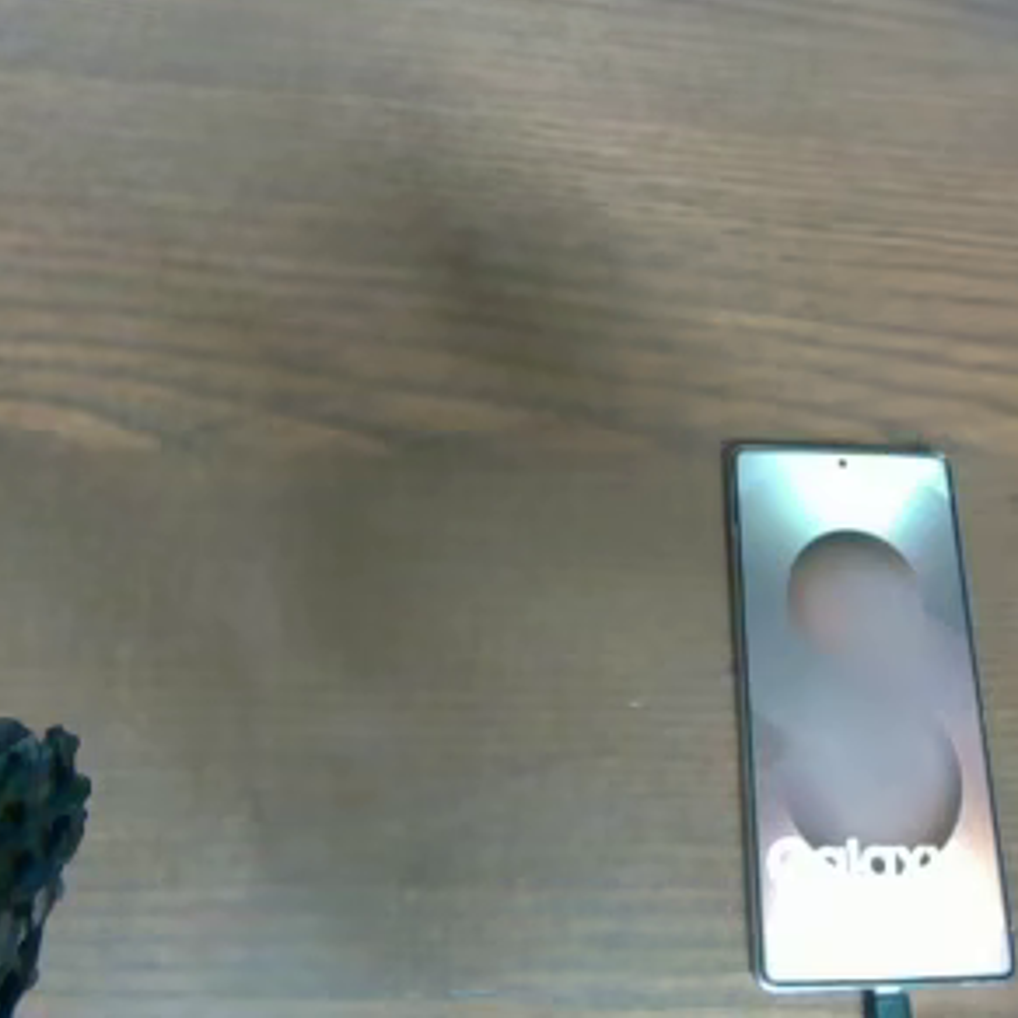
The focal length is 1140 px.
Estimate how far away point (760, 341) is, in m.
0.41
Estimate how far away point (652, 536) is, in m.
0.37
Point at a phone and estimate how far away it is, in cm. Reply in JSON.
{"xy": [876, 862], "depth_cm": 33.4}
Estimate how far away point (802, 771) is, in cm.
34.1
